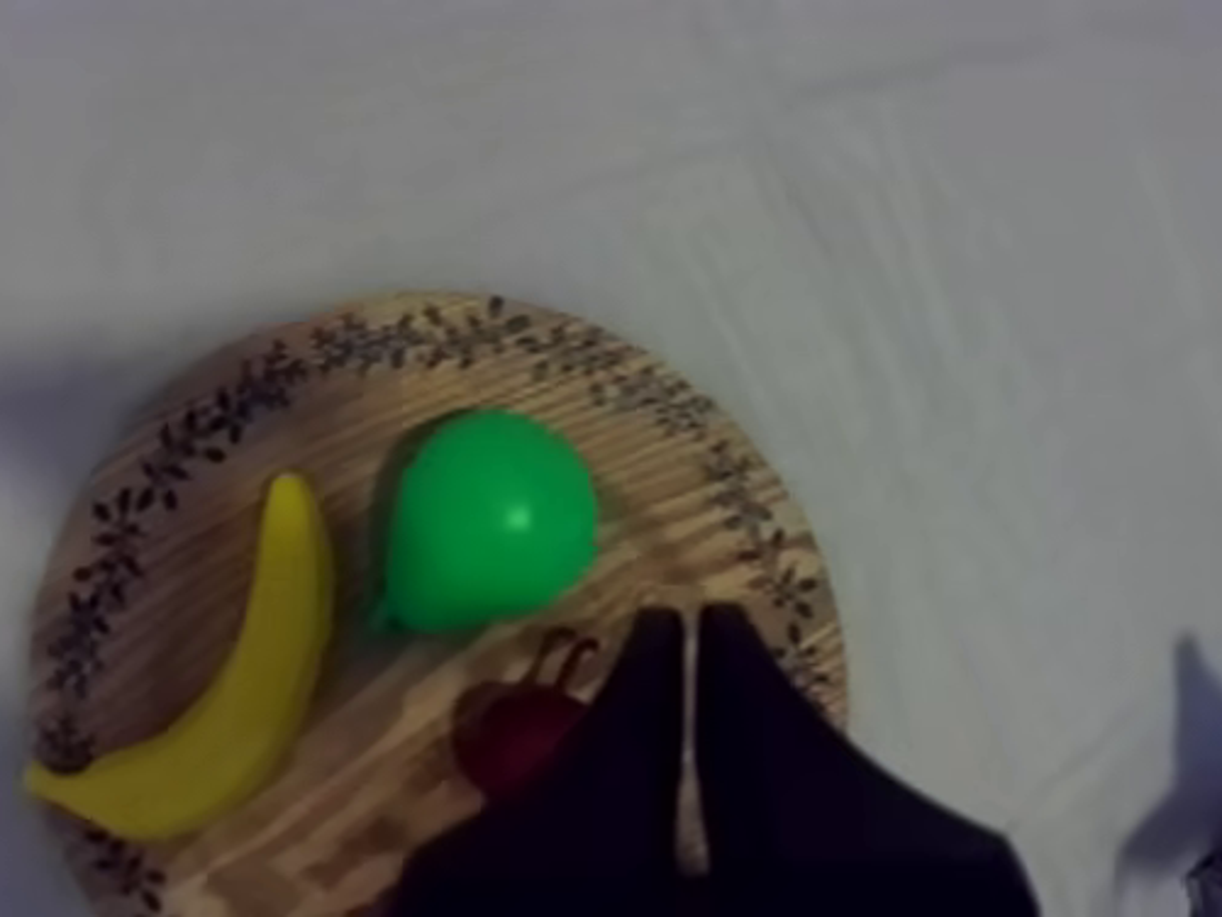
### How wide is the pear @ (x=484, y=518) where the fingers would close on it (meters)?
Just about 0.070 m.

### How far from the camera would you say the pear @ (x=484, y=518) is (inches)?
Around 11.9 in.

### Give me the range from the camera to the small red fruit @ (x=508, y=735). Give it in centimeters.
31.9 cm.

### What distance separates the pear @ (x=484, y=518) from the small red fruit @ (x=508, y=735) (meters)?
approx 0.080 m

